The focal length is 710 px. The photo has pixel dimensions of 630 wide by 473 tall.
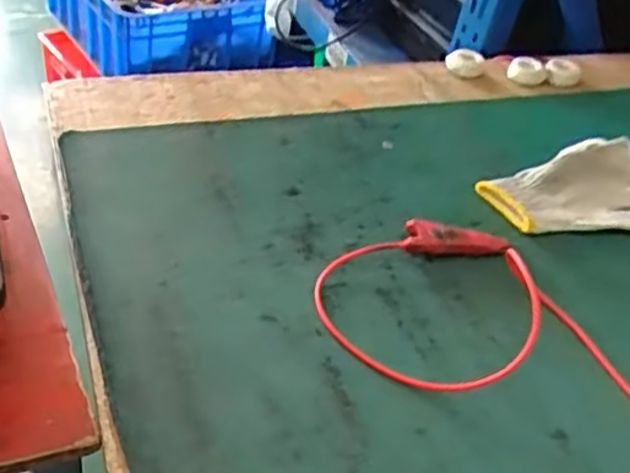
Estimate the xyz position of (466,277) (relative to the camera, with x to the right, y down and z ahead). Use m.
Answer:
(0.121, 0.036, 0.615)

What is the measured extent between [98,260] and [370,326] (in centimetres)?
21.9

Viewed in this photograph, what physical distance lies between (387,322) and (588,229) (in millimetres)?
245

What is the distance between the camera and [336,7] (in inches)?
60.00

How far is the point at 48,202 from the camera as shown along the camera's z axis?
176.2cm

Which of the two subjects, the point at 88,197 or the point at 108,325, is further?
the point at 88,197

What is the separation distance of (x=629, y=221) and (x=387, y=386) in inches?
13.14

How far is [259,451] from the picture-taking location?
43.9 cm

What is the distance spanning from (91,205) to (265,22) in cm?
118.7

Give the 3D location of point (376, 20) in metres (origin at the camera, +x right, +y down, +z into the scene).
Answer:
(0.109, -0.413, 1.501)

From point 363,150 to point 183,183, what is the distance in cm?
19.6

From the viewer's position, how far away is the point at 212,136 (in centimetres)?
72.9

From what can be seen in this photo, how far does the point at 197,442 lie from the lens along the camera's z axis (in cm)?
43.5

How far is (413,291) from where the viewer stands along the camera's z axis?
59.2 centimetres

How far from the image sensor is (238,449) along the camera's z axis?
17.24 inches

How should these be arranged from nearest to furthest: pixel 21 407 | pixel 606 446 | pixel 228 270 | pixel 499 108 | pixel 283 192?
pixel 21 407 < pixel 606 446 < pixel 228 270 < pixel 283 192 < pixel 499 108

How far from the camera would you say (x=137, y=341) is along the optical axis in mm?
498

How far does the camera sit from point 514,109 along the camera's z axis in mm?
843

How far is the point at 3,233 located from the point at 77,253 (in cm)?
7.0

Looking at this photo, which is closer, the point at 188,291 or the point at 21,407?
the point at 21,407

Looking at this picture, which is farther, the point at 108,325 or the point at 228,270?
the point at 228,270

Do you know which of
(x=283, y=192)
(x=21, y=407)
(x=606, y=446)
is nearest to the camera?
(x=21, y=407)

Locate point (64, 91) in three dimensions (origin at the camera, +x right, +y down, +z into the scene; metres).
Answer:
(-0.267, -0.154, 0.750)
